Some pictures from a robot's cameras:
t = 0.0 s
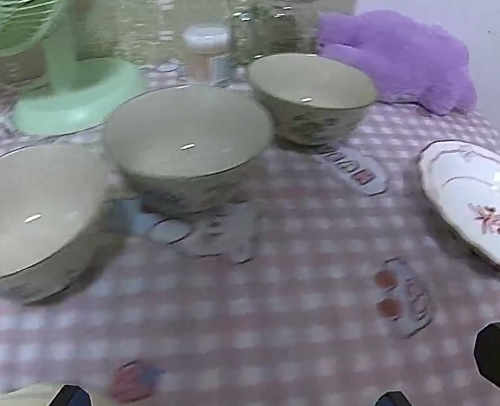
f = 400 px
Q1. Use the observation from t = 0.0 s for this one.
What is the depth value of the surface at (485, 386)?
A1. The depth is 8.5in.

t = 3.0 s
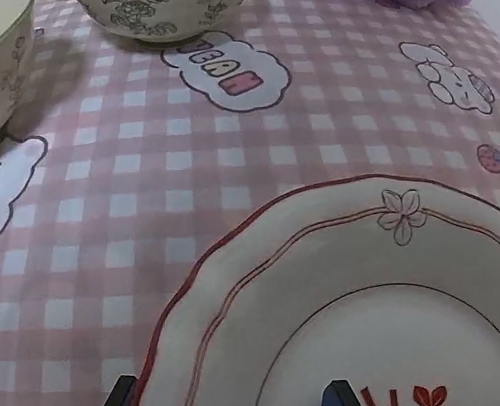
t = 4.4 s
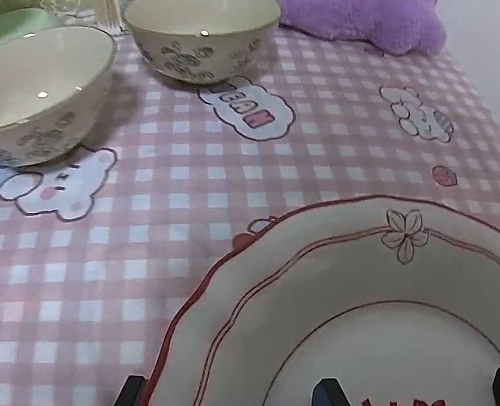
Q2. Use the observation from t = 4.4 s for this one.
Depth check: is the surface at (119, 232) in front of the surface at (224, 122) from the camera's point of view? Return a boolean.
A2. True

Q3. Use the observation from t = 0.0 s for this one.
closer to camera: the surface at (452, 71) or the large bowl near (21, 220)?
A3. I'd say the large bowl near (21, 220).

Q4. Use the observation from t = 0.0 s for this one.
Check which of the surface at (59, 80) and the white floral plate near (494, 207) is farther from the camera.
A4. The surface at (59, 80), by depth.

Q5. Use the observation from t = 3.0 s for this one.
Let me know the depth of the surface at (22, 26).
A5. Somewhere near 5.6in.

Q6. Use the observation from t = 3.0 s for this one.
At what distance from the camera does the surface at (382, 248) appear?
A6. Looks like 5.4in.

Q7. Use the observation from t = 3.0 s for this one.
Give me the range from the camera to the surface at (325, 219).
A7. The surface at (325, 219) sits about 5.2in away.

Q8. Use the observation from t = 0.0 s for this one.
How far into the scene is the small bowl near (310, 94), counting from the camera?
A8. Roughly 15.8in.

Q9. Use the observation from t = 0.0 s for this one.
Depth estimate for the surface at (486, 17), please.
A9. 19.1in or so.

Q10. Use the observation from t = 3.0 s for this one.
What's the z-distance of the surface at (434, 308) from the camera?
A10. About 5.3in.

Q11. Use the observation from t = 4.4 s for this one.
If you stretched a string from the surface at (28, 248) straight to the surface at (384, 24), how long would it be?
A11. It comes to 15.5in.

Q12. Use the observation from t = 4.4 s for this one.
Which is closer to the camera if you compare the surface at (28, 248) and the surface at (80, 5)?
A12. It's the surface at (28, 248).

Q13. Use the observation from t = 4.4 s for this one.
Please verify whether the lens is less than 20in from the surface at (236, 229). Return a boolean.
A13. True

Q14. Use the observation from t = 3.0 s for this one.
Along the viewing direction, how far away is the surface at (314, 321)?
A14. The camera is 5.1in from the surface at (314, 321).

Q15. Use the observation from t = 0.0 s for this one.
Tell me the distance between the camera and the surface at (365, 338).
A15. 9.5in, roughly.

